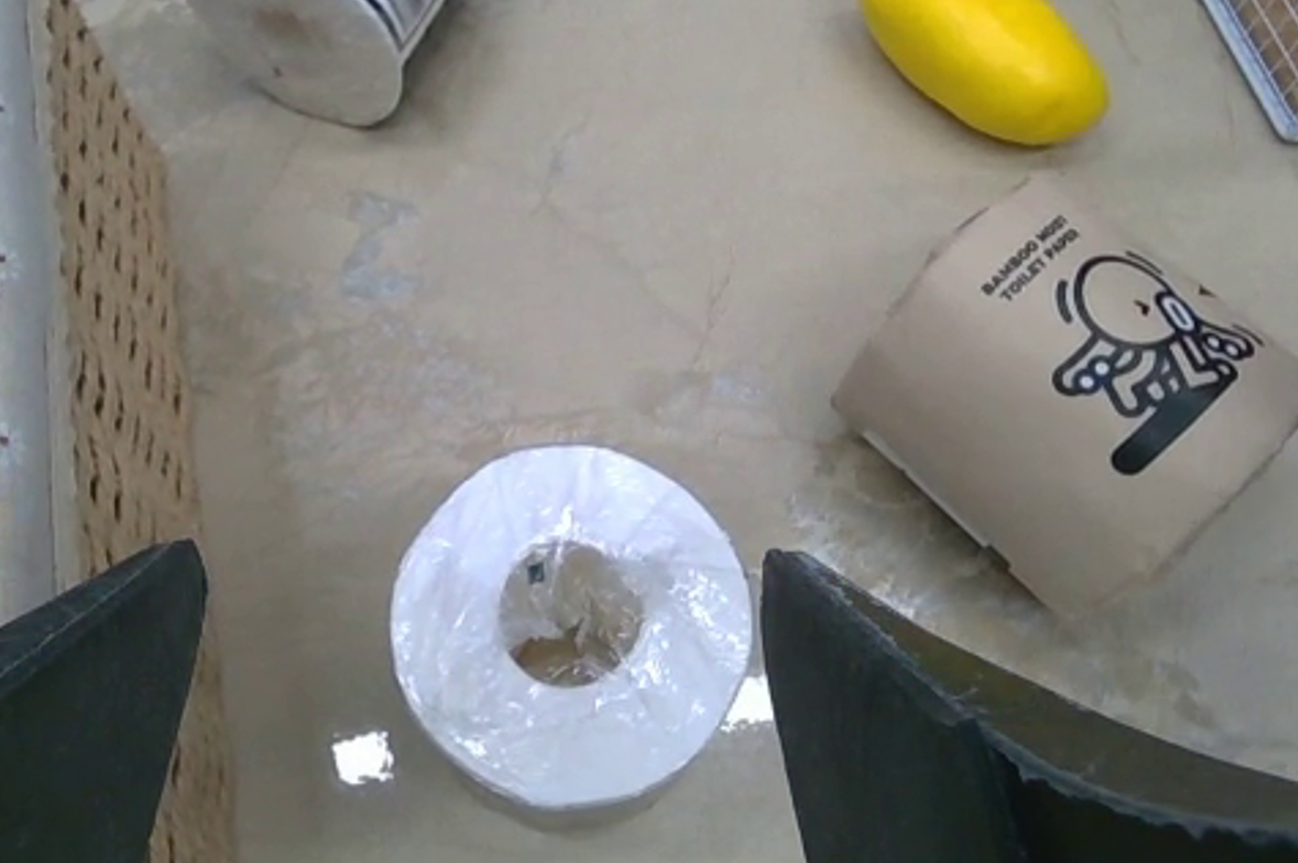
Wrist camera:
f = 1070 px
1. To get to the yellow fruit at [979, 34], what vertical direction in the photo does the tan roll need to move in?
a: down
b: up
b
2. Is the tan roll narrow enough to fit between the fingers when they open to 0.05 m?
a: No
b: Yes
a
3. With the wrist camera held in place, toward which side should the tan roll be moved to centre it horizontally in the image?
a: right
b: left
b
